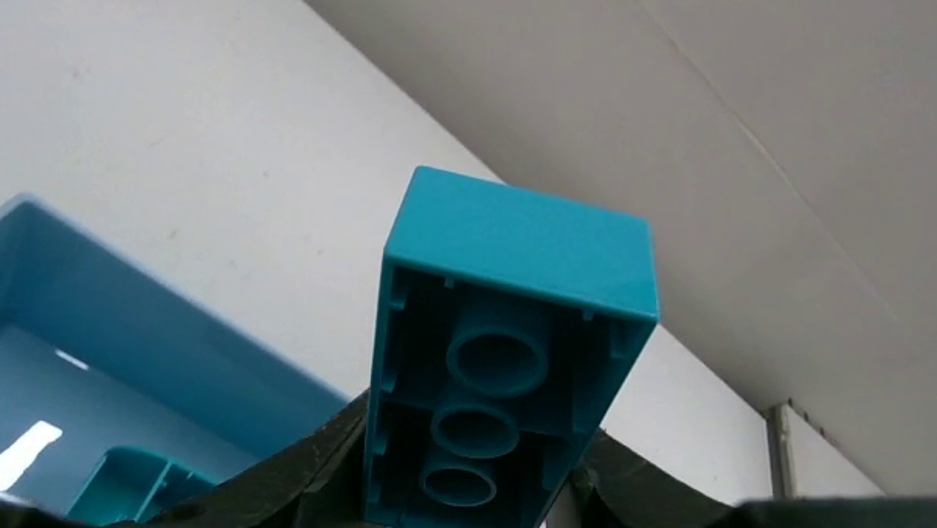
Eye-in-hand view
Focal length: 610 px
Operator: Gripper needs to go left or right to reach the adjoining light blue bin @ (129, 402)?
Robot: Easy: left.
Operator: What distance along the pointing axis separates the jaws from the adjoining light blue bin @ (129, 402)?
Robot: Looks like 1.5in.
